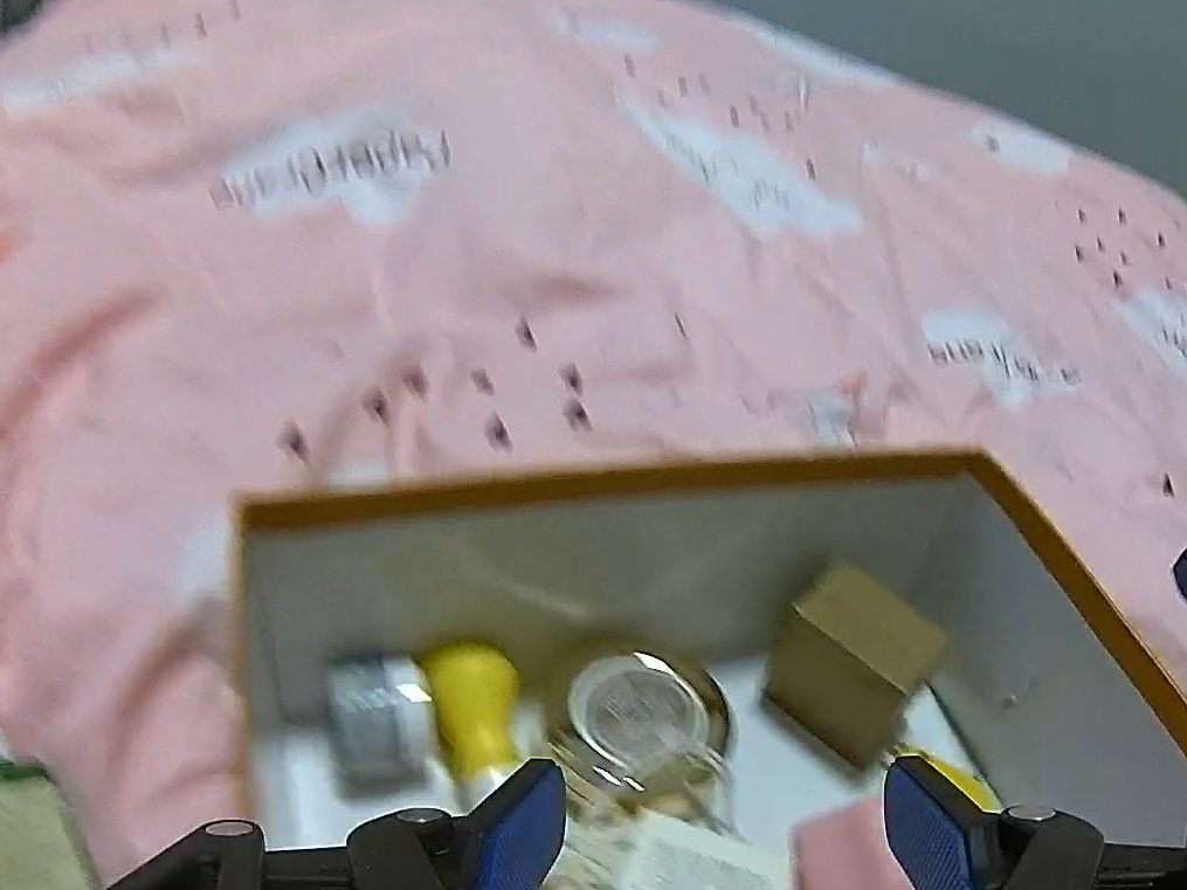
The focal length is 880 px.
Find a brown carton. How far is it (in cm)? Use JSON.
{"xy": [856, 667], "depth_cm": 34.0}
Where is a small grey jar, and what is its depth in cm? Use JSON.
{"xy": [368, 711], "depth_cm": 28.5}
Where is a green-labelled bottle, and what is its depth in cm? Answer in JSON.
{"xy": [7, 828], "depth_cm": 20.9}
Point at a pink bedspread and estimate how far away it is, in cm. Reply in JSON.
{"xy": [485, 255], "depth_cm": 48.6}
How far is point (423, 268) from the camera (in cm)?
48.0
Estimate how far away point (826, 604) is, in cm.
35.1
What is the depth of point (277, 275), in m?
0.439
